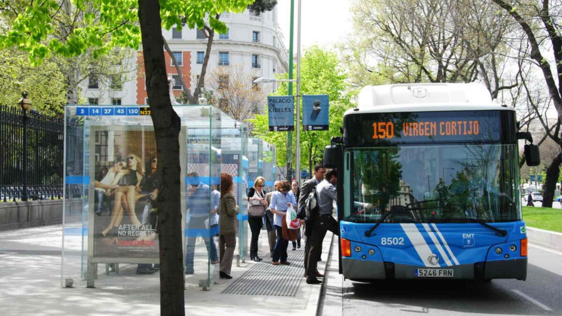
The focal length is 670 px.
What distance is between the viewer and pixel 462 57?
3209 cm

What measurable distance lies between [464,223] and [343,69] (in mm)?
32065

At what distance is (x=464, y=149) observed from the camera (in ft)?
31.2

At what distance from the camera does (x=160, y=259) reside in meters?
4.97

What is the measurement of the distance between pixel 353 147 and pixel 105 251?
3.89 m

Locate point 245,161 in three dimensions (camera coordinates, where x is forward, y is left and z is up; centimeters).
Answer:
(1505, 80, -7)

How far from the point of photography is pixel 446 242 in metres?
9.24

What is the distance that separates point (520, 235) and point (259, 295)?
370 cm

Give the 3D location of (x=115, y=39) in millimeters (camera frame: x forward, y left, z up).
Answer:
(11516, 2860, 2047)

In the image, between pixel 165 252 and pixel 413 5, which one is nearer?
pixel 165 252

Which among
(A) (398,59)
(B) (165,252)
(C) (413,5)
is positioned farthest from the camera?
(A) (398,59)

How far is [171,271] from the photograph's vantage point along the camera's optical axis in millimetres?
4945

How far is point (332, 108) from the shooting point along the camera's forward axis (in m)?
38.0

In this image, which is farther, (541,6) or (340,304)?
(541,6)

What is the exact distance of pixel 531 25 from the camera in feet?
72.7

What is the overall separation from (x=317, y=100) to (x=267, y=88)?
42.8 meters

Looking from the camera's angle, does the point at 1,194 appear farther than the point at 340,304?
Yes

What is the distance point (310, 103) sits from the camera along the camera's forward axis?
68.5 ft

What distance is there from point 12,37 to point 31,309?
4.50 metres

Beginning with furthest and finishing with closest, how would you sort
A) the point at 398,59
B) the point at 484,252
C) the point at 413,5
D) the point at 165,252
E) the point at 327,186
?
the point at 398,59, the point at 413,5, the point at 327,186, the point at 484,252, the point at 165,252

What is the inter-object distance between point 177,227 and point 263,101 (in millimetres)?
53155

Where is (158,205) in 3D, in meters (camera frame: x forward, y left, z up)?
(5.03, 0.92, -0.36)

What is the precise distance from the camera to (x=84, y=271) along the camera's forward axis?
9.79 meters
